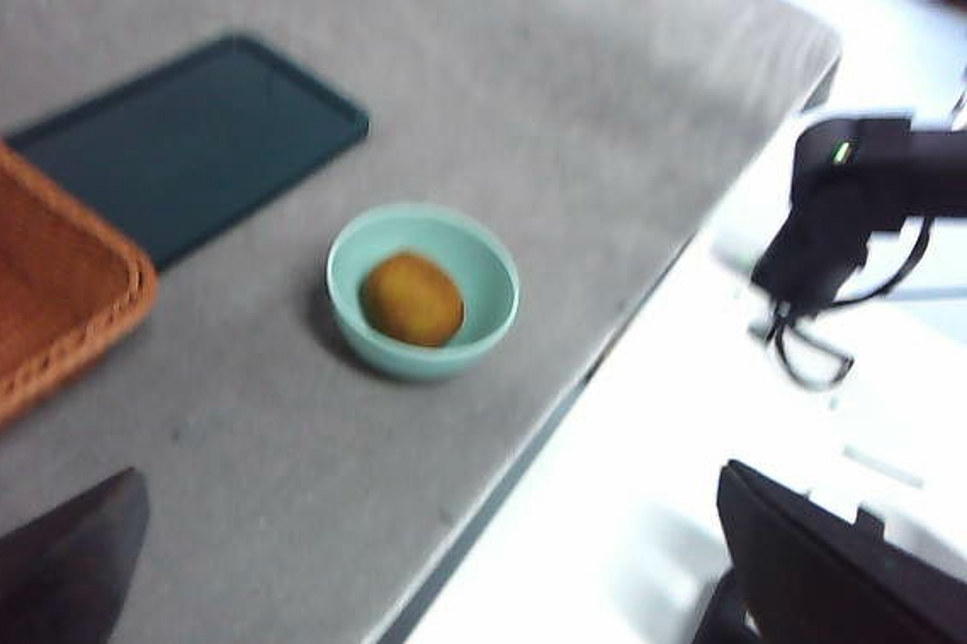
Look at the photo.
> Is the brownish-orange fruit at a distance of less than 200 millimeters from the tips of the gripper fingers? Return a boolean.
false
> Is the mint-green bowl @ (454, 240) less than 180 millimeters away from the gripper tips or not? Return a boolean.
false
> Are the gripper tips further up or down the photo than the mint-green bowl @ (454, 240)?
down
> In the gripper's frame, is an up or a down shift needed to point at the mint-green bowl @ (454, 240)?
down
